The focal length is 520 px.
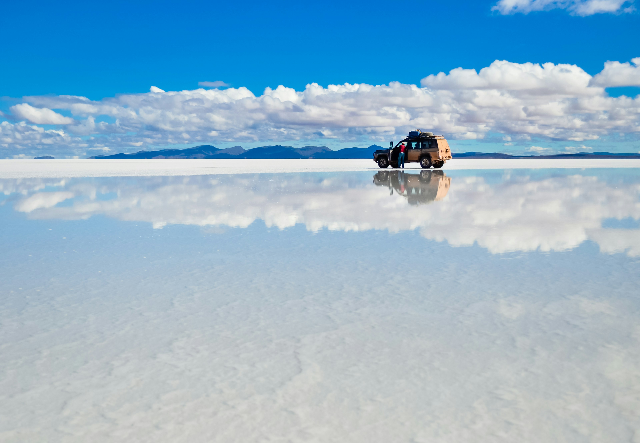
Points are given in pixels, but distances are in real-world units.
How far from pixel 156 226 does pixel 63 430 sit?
23.5 feet

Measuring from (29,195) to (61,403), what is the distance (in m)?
16.0

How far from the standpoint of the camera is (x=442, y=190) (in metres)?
17.5

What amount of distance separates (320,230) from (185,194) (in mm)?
8442

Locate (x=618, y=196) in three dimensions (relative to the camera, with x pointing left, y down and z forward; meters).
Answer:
(-8.96, -0.74, 15.47)

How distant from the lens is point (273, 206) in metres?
12.7

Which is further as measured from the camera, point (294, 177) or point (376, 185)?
point (294, 177)

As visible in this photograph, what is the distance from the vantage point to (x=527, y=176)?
29.6 m

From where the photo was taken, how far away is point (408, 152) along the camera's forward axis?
34094 mm

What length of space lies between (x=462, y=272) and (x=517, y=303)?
49.5 inches

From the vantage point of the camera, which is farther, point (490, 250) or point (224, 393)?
point (490, 250)

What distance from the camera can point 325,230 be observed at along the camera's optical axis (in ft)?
29.8

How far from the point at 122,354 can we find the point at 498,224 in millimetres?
7504

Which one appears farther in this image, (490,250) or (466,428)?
(490,250)

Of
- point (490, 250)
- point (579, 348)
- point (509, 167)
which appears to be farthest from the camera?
point (509, 167)

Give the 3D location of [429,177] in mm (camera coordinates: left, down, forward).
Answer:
(-5553, -2241, 26172)

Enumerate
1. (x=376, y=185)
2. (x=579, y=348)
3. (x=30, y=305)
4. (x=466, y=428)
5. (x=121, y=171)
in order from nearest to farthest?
(x=466, y=428) → (x=579, y=348) → (x=30, y=305) → (x=376, y=185) → (x=121, y=171)

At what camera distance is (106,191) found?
59.1 feet

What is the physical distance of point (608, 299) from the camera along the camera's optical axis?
487 cm

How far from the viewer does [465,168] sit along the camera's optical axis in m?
43.2

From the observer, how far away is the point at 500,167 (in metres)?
48.8

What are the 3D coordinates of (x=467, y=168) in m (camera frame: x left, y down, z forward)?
(-12.93, -4.70, 45.28)

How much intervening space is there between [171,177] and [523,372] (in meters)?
25.5
